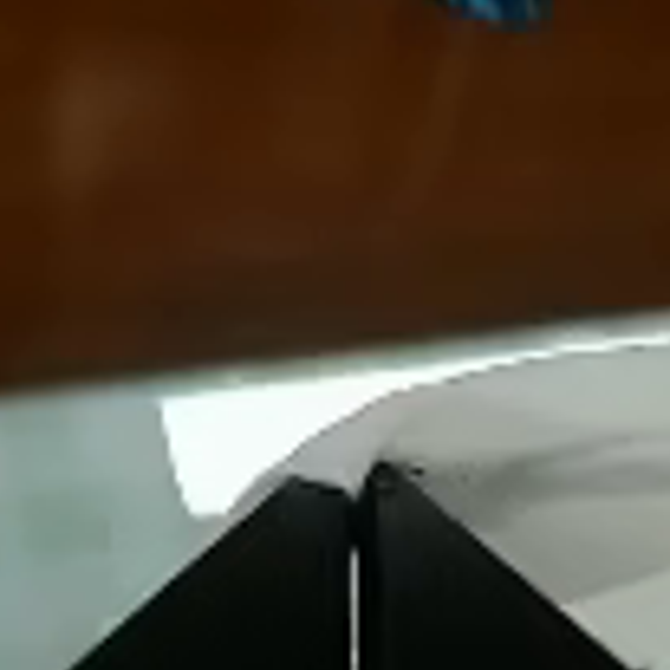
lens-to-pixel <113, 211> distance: 82.0 centimetres.
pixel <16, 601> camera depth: 75.8 centimetres.
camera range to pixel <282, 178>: 86.5 centimetres.
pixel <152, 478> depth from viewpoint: 81.8 centimetres.
